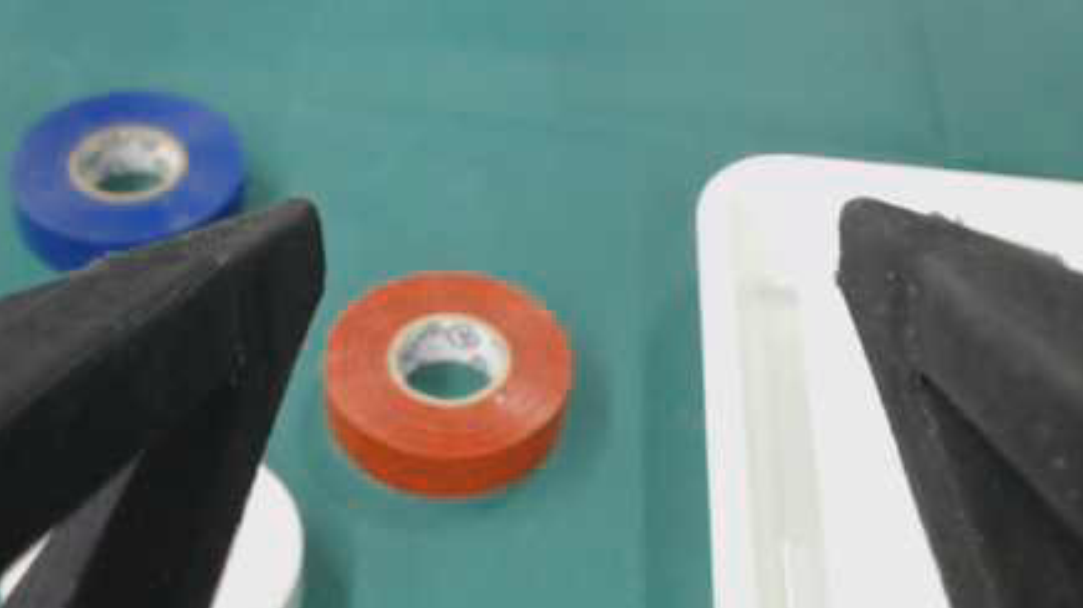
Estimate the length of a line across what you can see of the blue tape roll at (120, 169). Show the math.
Real size ~ 7.3 cm
Opposite edges: (15, 205), (234, 132)
Size in pixels = sqrt((234 - 15)**2 + (205 - 132)**2) = 231 px
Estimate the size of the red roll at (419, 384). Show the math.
Real size ~ 7.0 cm
Opposite edges: (326, 384), (570, 384)
Size in pixels = 570 - 326 = 244 px
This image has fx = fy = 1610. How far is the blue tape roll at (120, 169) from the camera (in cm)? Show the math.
Depth = focal length * real size / size in pixels = 1610 * 7.3 / 231 = 50.9 cm
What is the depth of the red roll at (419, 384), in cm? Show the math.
Depth = focal length * real size / size in pixels = 1610 * 7.0 / 244 = 46.2 cm
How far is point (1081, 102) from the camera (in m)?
0.636
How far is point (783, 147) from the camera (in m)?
0.592
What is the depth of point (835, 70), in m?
0.631
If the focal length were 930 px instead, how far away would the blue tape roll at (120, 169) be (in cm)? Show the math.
Depth = focal length * real size / size in pixels = 930 * 7.3 / 231 = 29.4 cm
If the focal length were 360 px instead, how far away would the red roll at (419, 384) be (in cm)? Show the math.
Depth = focal length * real size / size in pixels = 360 * 7.0 / 244 = 10.3 cm
